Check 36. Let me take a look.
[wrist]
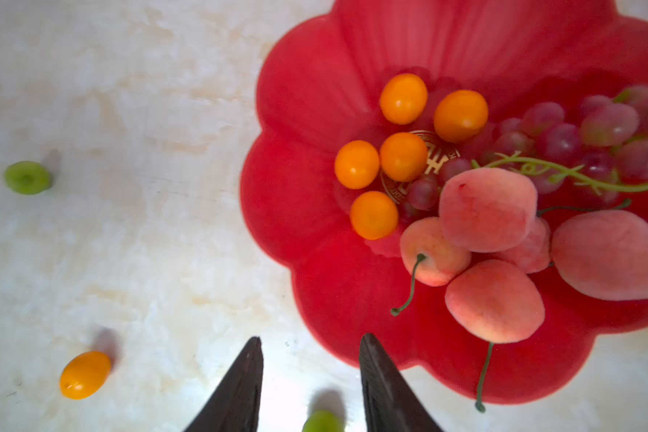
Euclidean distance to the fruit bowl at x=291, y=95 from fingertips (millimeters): 151
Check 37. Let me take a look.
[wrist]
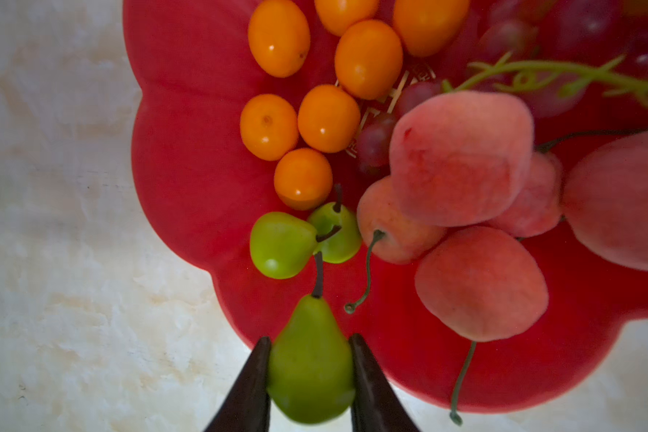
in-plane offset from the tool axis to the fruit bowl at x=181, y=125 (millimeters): left: 66 / up: 66
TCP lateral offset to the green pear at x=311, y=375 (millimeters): right: 1
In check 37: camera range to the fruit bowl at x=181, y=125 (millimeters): 130
